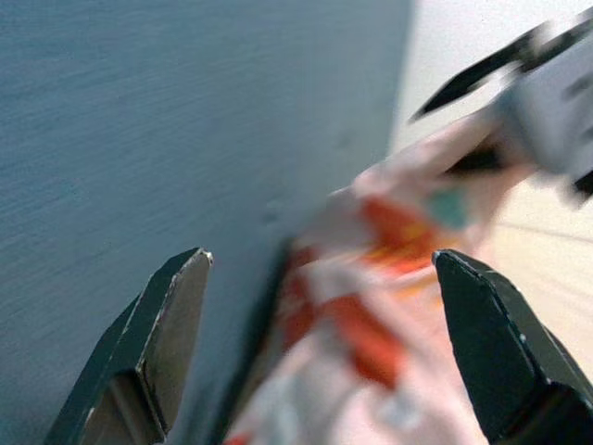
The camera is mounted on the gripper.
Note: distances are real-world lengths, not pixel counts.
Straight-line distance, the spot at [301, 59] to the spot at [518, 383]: 27.6 cm.
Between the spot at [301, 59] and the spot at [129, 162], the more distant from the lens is the spot at [301, 59].
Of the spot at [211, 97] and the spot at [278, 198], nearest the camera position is the spot at [211, 97].
